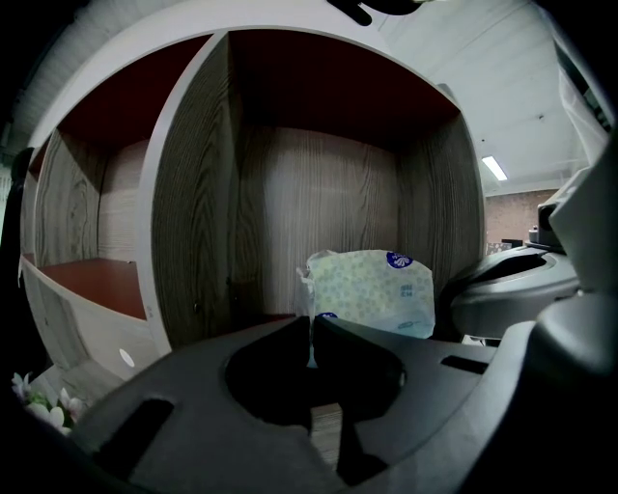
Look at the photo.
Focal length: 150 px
**Determine whether pixel column 292, row 261 or the wooden divider near column 192, row 212 is closer to the camera. Reply in plain English.**
The nearer one is the wooden divider near column 192, row 212.

**How much further from the camera does pixel column 239, row 205 appear to be than pixel column 353, row 297 (centimeters)? Reply in plain English.**
Something like 4.7 cm.

**distance the wooden divider near column 192, row 212 and pixel column 292, row 261
[centimeters] Reply in plain English.**
That's roughly 12.9 cm.

**In the actual world, pixel column 239, row 205 is how far from pixel column 332, row 243 (centimeters)? Reply in plain English.**
Somewhere around 13.0 cm.

